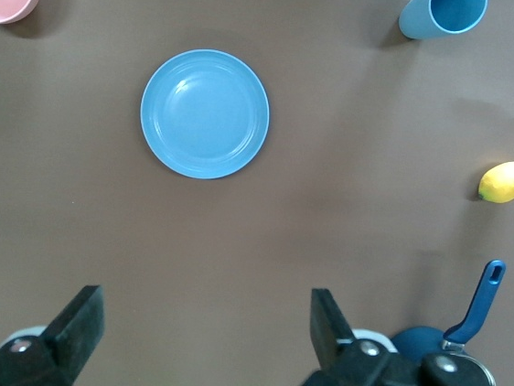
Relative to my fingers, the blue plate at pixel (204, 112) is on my left.
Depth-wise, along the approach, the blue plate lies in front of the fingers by 41.7 cm.
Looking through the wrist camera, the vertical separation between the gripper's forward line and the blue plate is 10.0 cm up.
